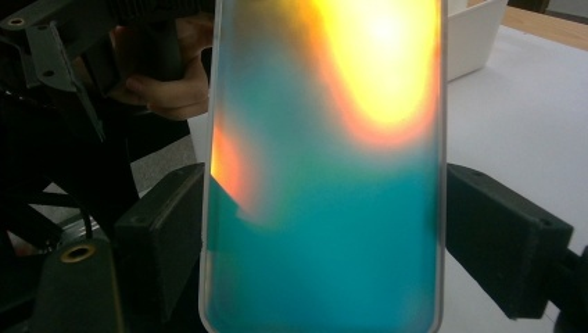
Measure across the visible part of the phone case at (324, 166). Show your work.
Physical size ≈ 6.6 cm
Endpoints: (207, 166), (444, 166)
Apparent size = 444 − 207 = 237 px
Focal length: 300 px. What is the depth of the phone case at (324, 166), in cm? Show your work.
Distance = focal length × physical size ÷ apparent size = 300 × 6.6 ÷ 237 = 8.4 cm
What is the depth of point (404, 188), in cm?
8.4
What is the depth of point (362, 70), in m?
0.084
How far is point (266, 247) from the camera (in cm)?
8.1
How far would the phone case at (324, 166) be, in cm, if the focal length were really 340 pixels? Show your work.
Distance = focal length × physical size ÷ apparent size = 340 × 6.6 ÷ 237 = 9.5 cm
